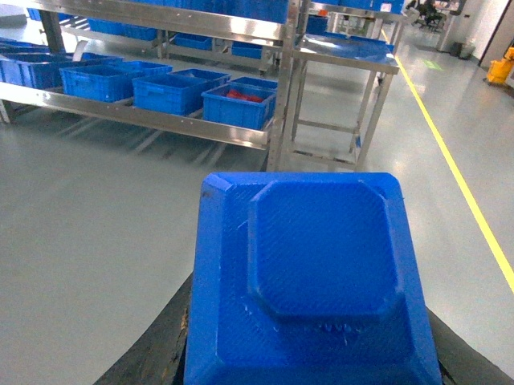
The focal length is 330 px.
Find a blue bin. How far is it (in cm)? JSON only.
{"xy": [307, 294], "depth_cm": 6.0}
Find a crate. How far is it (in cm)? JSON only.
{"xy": [226, 110], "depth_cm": 179.5}
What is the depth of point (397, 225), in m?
0.065
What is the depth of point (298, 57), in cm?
168.2
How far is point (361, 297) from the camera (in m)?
0.061
